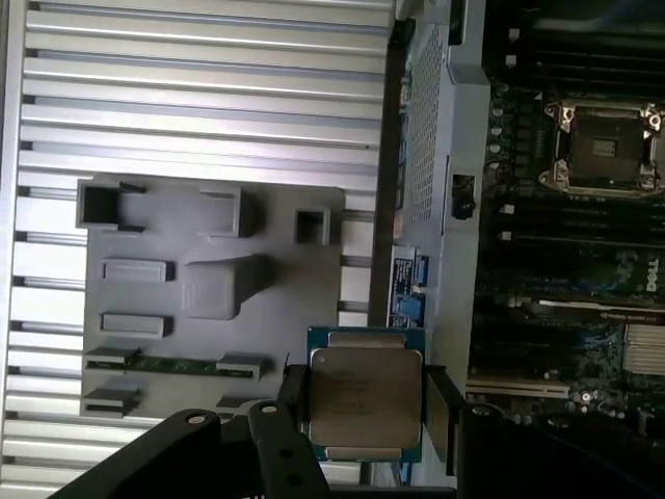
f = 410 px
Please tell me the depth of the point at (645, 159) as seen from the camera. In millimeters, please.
Around 326 millimeters

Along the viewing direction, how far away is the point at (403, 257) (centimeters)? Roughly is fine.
Around 34 centimeters

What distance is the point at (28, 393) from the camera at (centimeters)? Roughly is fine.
Around 36 centimeters

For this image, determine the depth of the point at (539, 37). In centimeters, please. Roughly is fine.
Around 33 centimeters

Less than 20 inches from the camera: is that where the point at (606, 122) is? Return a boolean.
True

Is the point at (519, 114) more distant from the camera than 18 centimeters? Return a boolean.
True

